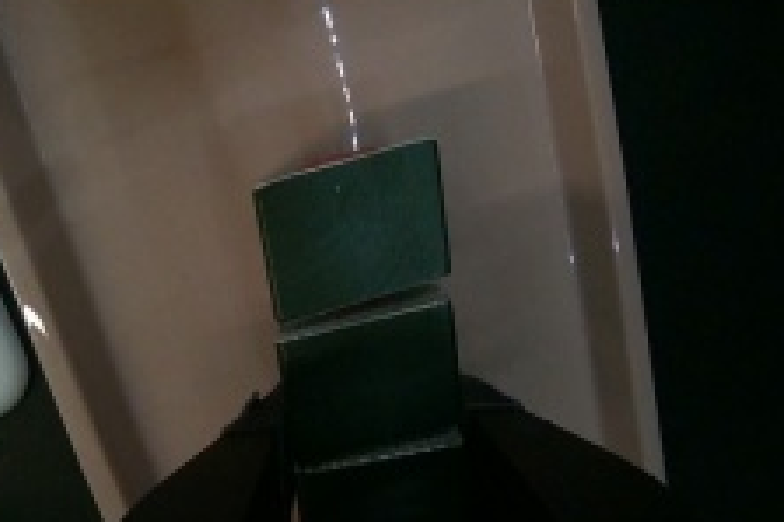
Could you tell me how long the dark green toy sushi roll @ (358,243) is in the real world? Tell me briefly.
Looks like 1.4 in.
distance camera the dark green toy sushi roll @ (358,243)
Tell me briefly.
Depth: 4.2 in.
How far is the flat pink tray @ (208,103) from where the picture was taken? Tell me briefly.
5.5 in or so.
